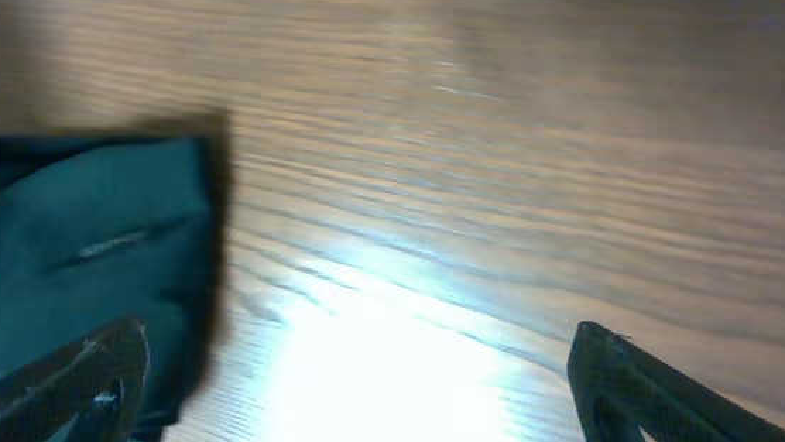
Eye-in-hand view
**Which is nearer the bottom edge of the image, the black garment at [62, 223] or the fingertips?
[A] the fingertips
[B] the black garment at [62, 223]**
[A]

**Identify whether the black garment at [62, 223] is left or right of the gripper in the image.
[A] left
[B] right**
[A]

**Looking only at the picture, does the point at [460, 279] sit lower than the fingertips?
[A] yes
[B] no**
[B]

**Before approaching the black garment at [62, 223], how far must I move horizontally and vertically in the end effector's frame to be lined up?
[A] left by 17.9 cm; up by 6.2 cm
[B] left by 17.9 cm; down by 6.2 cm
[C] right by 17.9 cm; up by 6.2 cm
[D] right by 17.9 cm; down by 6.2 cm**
[B]

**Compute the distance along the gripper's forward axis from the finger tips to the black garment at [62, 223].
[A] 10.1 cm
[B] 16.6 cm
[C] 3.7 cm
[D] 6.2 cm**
[B]

